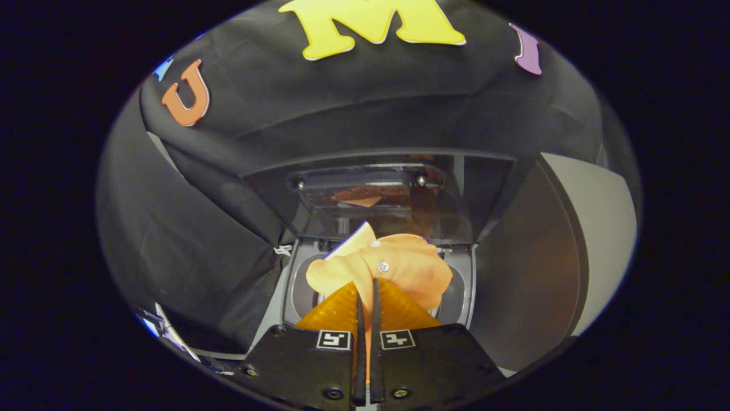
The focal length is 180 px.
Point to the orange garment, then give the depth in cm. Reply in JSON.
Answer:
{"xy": [393, 268], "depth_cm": 14.0}

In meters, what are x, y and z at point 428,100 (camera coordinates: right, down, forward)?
(0.154, -0.327, 0.387)

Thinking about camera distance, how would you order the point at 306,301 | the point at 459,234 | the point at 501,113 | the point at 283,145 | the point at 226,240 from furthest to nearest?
the point at 226,240, the point at 283,145, the point at 501,113, the point at 306,301, the point at 459,234

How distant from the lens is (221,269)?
75.6 centimetres

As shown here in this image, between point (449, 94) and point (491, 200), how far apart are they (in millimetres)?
372

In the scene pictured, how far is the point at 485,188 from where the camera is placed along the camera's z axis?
0.187 metres

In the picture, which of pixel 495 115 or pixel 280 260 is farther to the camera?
pixel 280 260

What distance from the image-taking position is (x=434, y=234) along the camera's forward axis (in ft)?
0.919

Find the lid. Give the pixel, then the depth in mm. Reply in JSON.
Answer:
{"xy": [370, 197], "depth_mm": 223}

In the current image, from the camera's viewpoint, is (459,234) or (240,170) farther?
(240,170)

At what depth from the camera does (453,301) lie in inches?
9.96

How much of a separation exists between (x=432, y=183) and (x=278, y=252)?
125.6 centimetres

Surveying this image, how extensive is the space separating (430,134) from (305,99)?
1.257 feet

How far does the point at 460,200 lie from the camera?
8.35 inches

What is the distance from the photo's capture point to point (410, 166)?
0.184 meters

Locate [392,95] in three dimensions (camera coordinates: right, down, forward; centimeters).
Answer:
(5.6, -33.2, 38.3)

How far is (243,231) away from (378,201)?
1.009 m

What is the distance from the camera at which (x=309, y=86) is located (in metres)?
0.353

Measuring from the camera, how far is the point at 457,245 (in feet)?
0.994
